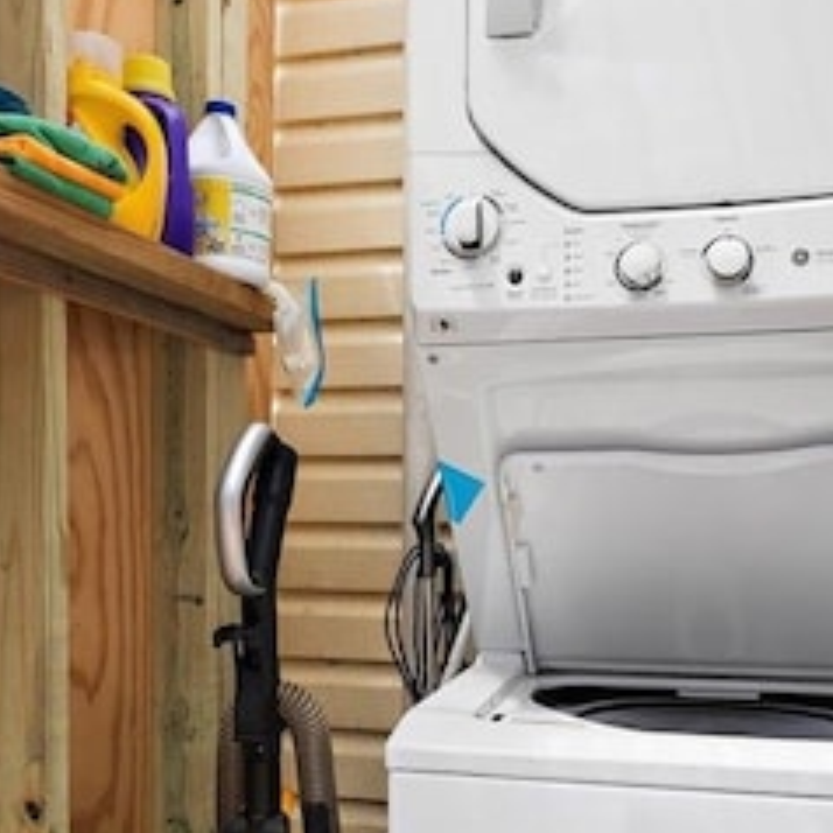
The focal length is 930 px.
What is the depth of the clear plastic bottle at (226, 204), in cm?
156.4
